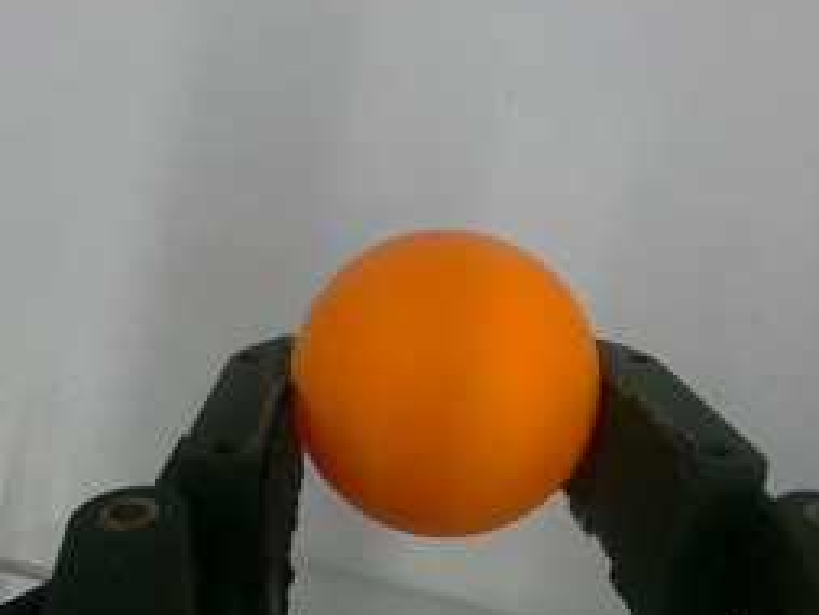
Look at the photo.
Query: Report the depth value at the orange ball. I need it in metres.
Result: 0.073
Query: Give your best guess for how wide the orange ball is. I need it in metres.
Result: 0.035
